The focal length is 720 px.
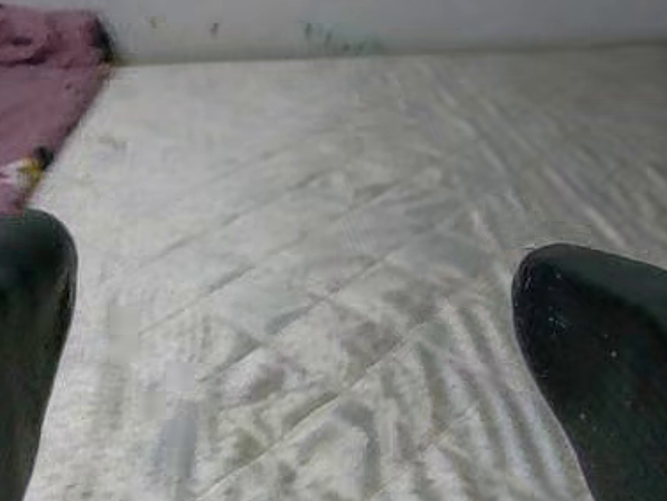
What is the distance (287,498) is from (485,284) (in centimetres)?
33.9

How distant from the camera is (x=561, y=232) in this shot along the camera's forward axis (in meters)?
0.877

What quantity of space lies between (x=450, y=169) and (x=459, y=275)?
0.250m

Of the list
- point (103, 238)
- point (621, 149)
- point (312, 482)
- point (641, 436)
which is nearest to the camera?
point (641, 436)

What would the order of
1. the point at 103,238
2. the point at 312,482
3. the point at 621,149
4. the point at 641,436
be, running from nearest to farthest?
the point at 641,436 < the point at 312,482 < the point at 103,238 < the point at 621,149

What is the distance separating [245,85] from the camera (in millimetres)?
1269

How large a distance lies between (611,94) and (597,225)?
448 mm

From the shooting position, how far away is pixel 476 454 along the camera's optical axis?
59.5cm

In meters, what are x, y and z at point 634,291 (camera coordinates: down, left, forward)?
(0.004, -0.033, 0.085)

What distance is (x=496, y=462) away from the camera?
58.9cm

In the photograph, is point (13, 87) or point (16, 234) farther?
point (13, 87)

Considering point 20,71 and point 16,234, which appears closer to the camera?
point 16,234

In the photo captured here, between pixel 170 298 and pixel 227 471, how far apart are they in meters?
0.237

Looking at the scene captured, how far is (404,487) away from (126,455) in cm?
22.3

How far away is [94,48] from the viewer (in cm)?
126.2

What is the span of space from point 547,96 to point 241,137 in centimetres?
52.6

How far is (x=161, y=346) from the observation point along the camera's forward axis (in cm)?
69.2

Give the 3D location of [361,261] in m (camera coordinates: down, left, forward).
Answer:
(0.011, -0.030, 0.820)

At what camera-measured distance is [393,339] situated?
2.332 feet

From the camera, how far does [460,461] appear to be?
23.21 inches

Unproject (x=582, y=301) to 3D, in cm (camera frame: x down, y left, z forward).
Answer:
(0.6, -3.0, 9.1)

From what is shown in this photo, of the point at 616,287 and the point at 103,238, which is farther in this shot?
the point at 103,238

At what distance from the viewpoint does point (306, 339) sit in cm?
70.8
